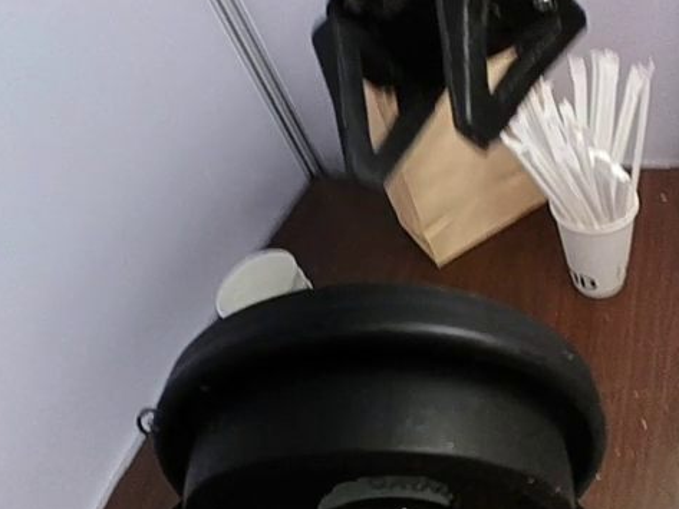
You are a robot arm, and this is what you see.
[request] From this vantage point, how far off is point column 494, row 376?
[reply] 0.061 m
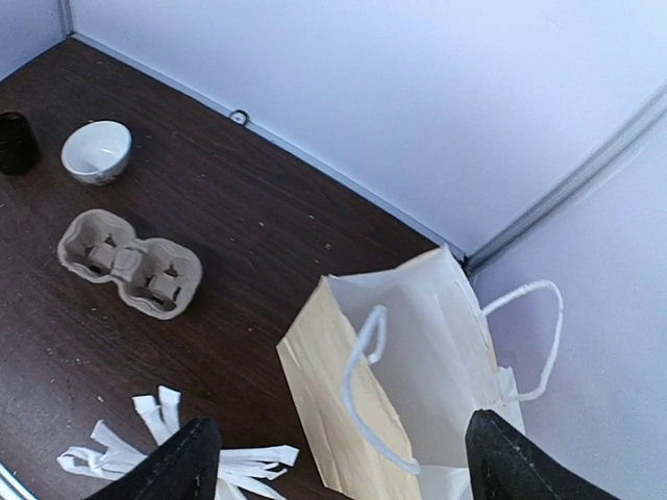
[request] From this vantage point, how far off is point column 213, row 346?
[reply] 0.444 m
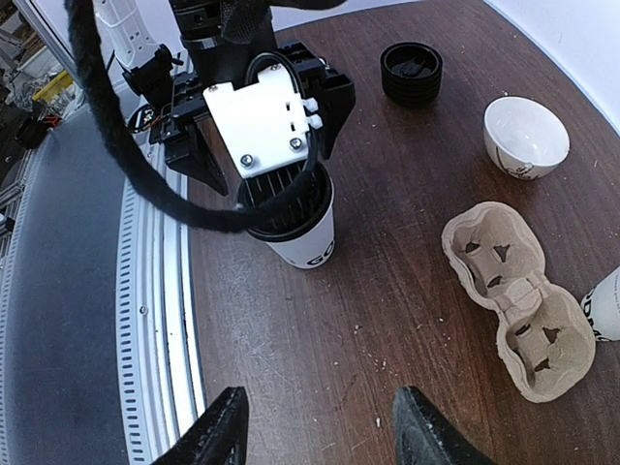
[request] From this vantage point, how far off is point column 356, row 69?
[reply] 0.518 m
